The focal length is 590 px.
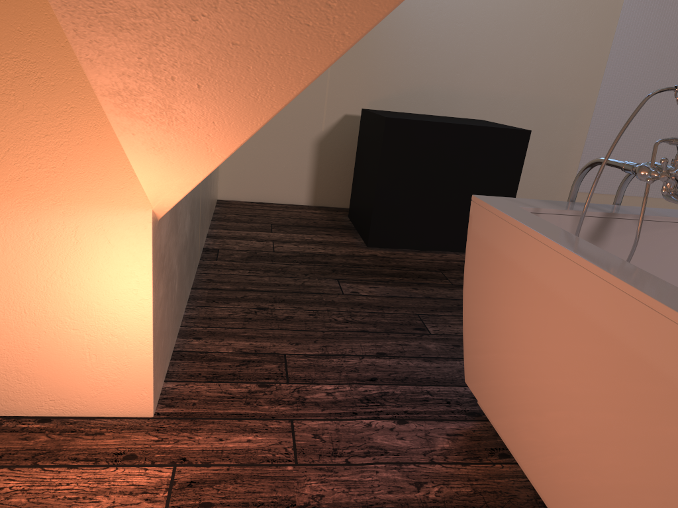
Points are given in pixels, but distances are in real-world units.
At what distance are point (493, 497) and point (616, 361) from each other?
0.60 metres

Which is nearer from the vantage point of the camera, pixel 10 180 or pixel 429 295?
pixel 10 180

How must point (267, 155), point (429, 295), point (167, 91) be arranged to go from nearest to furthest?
point (167, 91) → point (429, 295) → point (267, 155)

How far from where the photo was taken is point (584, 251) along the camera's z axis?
123 cm

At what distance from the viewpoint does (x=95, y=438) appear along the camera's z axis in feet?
5.06

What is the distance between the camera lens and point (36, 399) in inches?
62.5

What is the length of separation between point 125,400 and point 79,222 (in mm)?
521

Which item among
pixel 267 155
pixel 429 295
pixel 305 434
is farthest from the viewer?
pixel 267 155

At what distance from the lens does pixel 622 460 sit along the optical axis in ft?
3.41

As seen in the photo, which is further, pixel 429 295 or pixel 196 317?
pixel 429 295

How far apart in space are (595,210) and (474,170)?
1808 mm

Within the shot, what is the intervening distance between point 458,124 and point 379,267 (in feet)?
3.14

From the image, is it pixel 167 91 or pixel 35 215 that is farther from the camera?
pixel 35 215

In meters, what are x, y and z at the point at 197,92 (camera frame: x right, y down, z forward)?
(-0.20, -0.26, 0.84)

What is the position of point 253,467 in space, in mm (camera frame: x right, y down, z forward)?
(-219, 486, 1500)

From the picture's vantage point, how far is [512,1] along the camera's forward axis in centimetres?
423

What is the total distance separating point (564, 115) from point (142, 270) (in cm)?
401

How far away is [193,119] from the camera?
920 millimetres

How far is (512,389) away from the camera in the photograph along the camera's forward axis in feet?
4.86

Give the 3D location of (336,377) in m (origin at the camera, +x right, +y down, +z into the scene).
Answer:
(-0.01, 0.34, 1.98)

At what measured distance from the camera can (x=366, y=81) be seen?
4.28 metres

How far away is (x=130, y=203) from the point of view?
55.4 inches

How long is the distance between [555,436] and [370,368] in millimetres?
865
